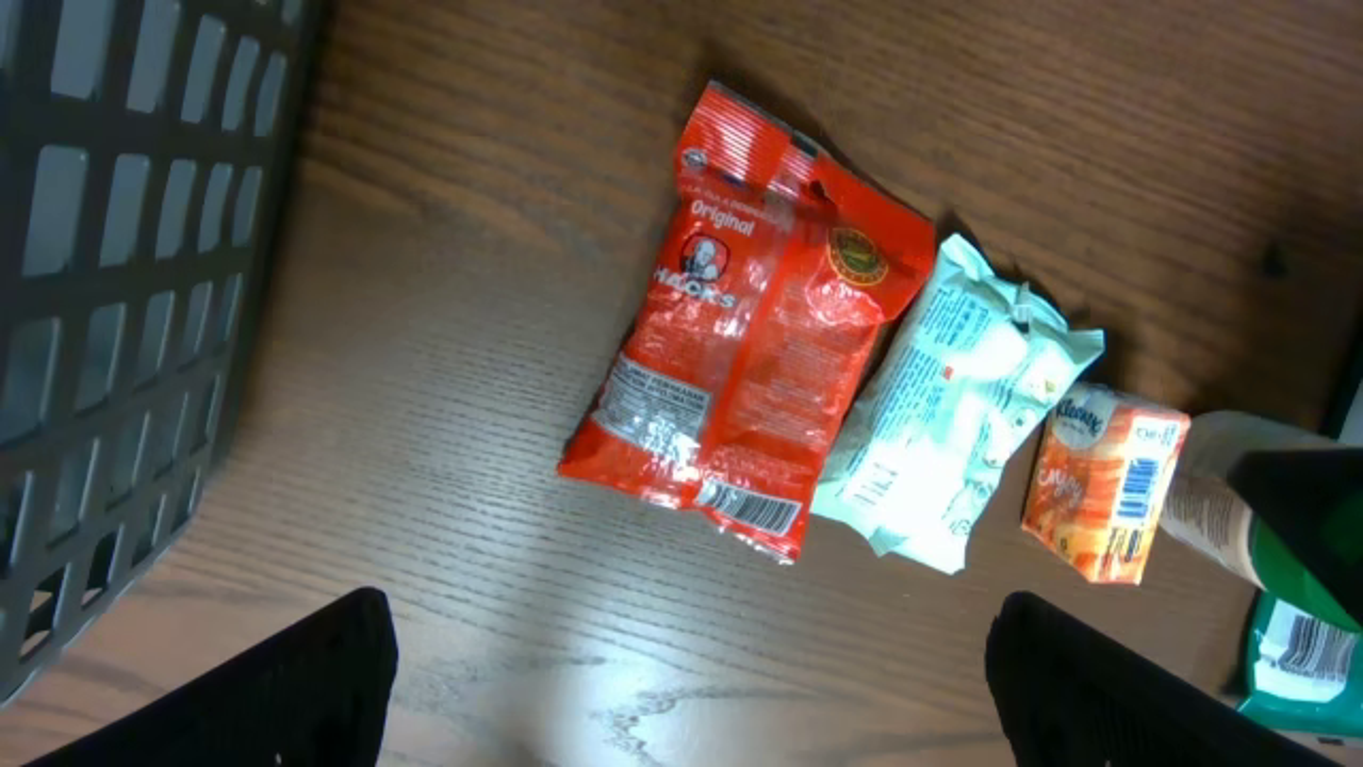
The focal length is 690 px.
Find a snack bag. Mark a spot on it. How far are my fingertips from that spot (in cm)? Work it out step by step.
Where the fingertips would meet: pixel (678, 629), depth ≈ 9.5 cm
Snack bag: pixel (793, 267), depth ≈ 25.8 cm
Forward = object depth - fingertip depth = 25.8 - 9.5 = 16.3 cm
Right of the fingertips ≈ 4.1 cm
Down from the fingertips ≈ -7.7 cm
Straight-line distance = √(forward² + right² + down²) = √(16.3² + 4.1² + (-7.7)²) = 18.5 cm
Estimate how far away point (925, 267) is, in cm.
27.9
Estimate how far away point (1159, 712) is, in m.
0.063
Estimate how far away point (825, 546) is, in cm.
32.3
